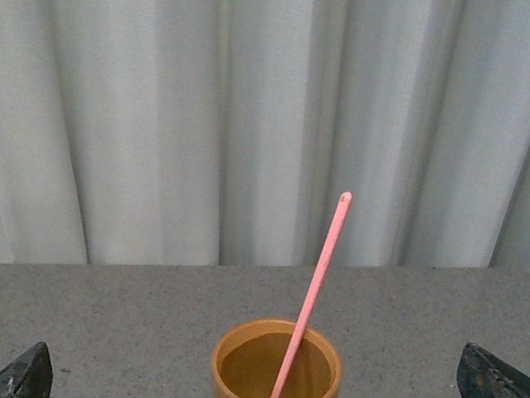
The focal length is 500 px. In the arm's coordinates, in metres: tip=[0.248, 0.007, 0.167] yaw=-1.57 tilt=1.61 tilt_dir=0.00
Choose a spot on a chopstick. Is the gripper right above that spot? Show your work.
Chopstick: at (310, 300)
Spot straight below the gripper: below the image
Error right in the image ≈ 0.055 m
Error up in the image ≈ 0.184 m
Image right, in the arm's axes = (cos(yaw), sin(yaw)) = (cos(-1.57), sin(-1.57)) = (0.001, -1.000)
Image up, in the arm's axes = (-sin(yaw), cos(yaw)) = (1.000, 0.001)
Move = error right × image right + error up × image up = 0.055 × (0.001, -1.000) + 0.184 × (1.000, 0.001) = (0.184, -0.055) m
Target = tip + move = (0.248, 0.007) + (0.184, -0.055) = (0.432, -0.048) m
Length of the move = √(0.184² + (-0.055)²) = 0.192 m
Lined up (within 0.02 m)? 0.192 ≥ 0.02, so no
